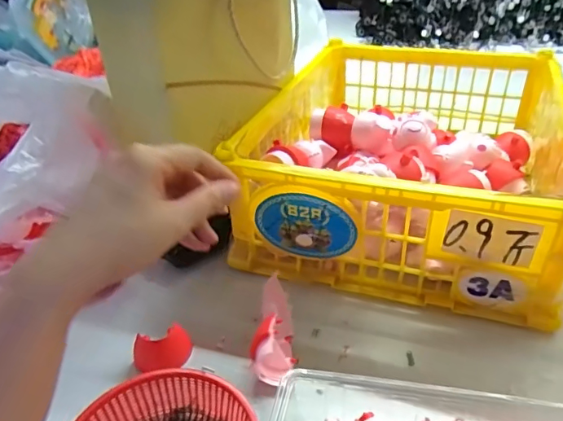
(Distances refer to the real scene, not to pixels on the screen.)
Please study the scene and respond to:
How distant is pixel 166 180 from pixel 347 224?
0.21 meters

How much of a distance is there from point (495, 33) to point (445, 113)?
61.8cm

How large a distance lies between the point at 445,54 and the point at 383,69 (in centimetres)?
10.1

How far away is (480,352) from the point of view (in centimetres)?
42.9

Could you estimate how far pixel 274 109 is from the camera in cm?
58.7

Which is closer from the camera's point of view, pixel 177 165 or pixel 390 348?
pixel 177 165

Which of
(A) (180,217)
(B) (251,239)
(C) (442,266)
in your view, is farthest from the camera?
(B) (251,239)

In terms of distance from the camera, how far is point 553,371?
0.41m

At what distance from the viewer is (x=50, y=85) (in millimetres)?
471

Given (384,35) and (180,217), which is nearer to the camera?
(180,217)

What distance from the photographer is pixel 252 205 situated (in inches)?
19.38

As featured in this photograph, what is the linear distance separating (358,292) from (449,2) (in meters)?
1.05

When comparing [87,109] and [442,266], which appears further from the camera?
[87,109]

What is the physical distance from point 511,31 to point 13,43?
117.8cm

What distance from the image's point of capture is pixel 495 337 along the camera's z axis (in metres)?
0.44

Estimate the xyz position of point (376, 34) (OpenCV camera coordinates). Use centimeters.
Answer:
(26.8, -49.3, 133.1)

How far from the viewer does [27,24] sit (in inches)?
39.36

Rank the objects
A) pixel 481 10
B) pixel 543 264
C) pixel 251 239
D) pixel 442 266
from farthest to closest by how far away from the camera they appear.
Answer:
pixel 481 10, pixel 251 239, pixel 442 266, pixel 543 264

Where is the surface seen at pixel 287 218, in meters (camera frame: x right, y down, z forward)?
(0.006, 0.009, 0.482)

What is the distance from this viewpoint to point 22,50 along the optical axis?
1005 millimetres

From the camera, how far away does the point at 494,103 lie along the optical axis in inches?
29.84

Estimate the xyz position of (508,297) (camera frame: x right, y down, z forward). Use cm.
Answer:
(22.1, 8.5, 44.6)

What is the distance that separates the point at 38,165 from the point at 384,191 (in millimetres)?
320
